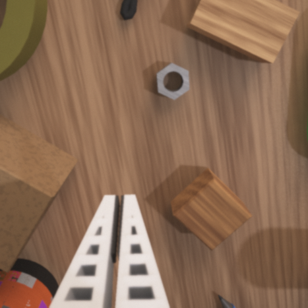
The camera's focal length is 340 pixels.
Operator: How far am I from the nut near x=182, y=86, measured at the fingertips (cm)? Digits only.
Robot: 9.4
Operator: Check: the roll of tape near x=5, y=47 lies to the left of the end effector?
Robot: Yes.
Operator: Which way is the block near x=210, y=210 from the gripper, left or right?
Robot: right
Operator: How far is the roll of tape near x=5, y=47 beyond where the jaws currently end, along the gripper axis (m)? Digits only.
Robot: 0.087
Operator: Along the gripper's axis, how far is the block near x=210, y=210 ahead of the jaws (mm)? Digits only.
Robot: 39
